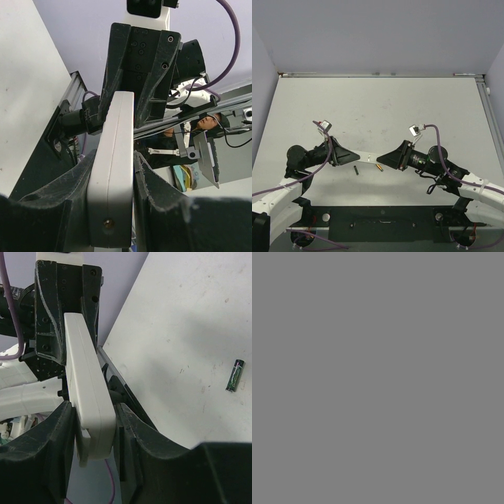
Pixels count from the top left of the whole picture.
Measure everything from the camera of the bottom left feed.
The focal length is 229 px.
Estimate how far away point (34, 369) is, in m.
0.389
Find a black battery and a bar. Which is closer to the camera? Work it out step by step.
Black battery: at (235, 375), depth ≈ 29.8 cm
Bar: at (85, 378), depth ≈ 14.8 cm
Comparison: 14.8 < 29.8
Closer: bar
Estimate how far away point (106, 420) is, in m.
0.121
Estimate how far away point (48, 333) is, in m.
0.252
